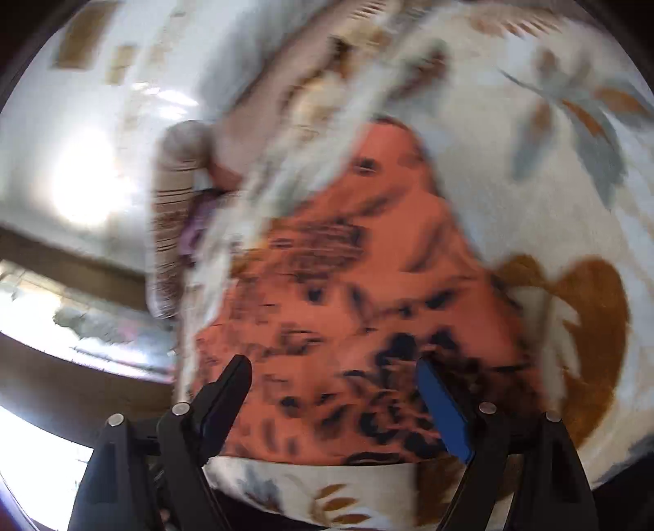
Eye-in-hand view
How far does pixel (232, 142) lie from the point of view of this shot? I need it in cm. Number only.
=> 55.1
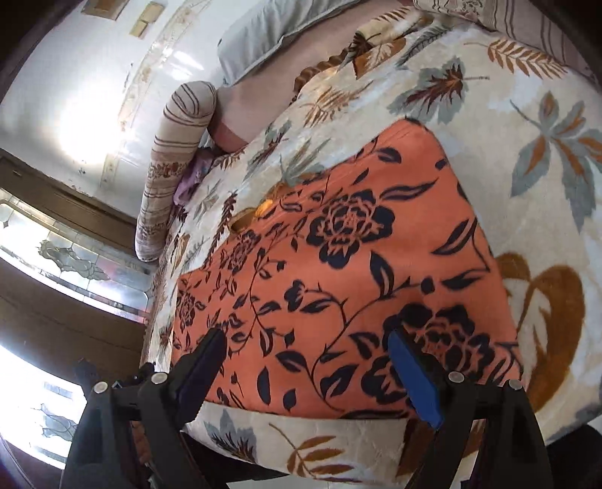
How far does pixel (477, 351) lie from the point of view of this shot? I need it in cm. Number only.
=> 8.6
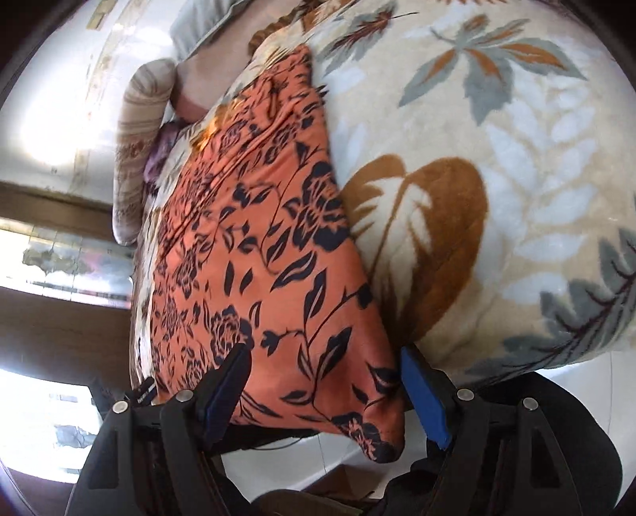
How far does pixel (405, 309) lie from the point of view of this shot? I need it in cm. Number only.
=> 11.1
